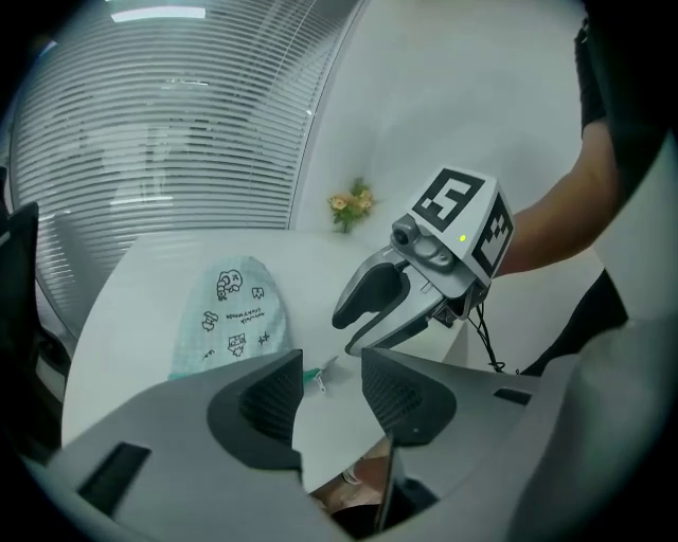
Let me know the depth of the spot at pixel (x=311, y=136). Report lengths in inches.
Approx. 17 inches.
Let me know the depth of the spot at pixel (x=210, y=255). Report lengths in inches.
Approx. 13 inches.
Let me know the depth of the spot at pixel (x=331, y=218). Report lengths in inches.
Approx. 27 inches.
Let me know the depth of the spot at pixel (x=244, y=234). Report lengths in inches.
Approx. 19 inches.
